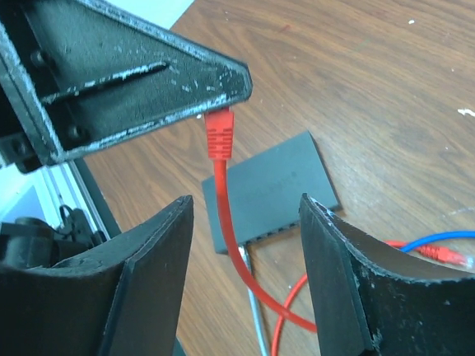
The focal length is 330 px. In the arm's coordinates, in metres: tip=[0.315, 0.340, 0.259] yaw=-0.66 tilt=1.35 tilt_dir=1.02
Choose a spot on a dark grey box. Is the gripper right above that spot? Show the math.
Dark grey box: at (274, 187)
Where the gripper would land: (348, 266)
Gap right in the image ≈ -0.069 m
Gap up in the image ≈ 0.092 m
Image right, in the arm's axes = (cos(yaw), sin(yaw)) = (cos(-0.66), sin(-0.66)) = (0.790, -0.613)
Image up, in the arm's axes = (-sin(yaw), cos(yaw)) = (0.613, 0.790)
Move = gap right · image right + gap up · image up = -0.069 · (0.790, -0.613) + 0.092 · (0.613, 0.790) = (0.002, 0.115) m
New position = tip + move = (0.315, 0.340) + (0.002, 0.115) = (0.317, 0.455) m
Distance to move = √(0.002² + 0.115²) = 0.115 m
Lined up (within 0.02 m)? 0.115 ≥ 0.02, so no
